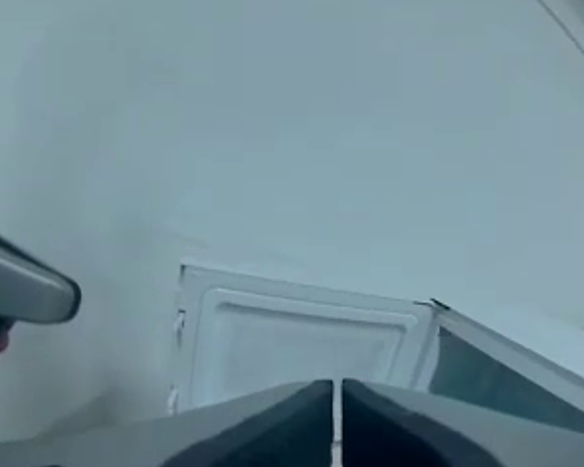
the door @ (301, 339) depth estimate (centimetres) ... 37.5
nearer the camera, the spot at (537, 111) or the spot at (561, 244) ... spot at (537, 111)
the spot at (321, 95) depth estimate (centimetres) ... 64.5
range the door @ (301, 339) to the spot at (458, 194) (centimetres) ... 66.9
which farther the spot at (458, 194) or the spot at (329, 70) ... spot at (458, 194)
